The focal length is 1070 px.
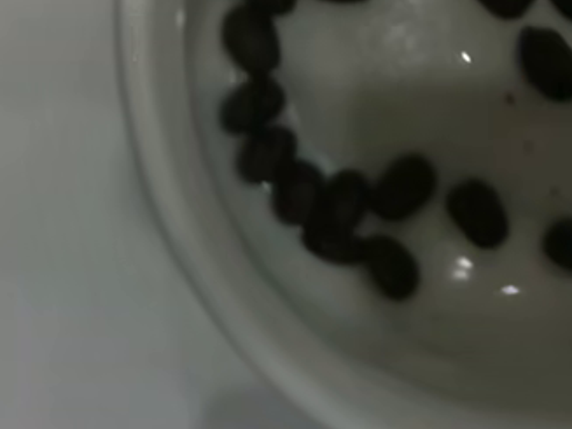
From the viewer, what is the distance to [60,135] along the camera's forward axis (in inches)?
7.41

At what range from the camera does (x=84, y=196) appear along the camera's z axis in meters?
0.189

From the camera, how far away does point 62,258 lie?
190mm

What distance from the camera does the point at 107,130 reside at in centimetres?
19.2

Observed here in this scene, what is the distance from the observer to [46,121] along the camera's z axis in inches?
7.42

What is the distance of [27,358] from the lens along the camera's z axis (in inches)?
7.77

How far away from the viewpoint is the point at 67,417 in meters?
0.193

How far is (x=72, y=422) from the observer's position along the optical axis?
193mm
